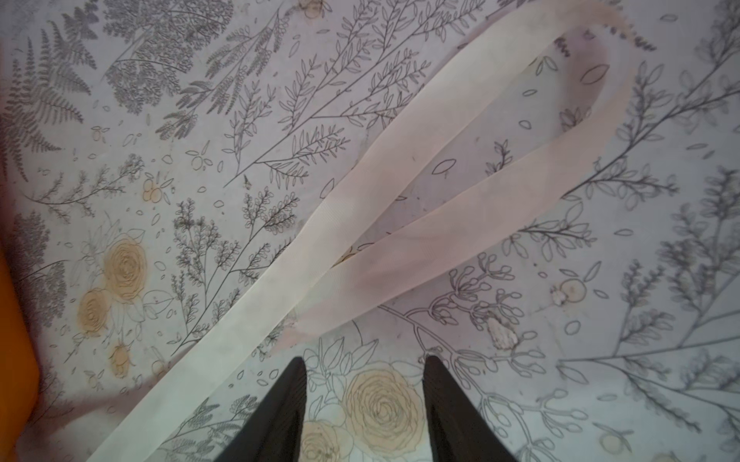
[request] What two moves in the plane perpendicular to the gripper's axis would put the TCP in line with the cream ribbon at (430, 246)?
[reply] 31 millimeters to the right; 26 millimeters up.
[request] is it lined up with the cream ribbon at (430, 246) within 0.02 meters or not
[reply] No.
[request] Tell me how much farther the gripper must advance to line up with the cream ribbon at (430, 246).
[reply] 41 millimeters.
